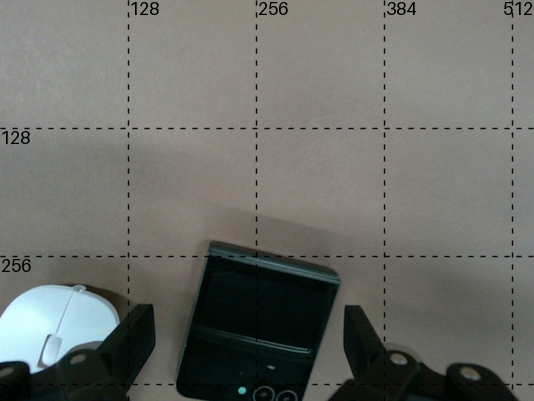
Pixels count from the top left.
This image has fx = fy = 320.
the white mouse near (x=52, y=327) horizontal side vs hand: left
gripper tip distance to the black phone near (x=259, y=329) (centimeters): 0.6
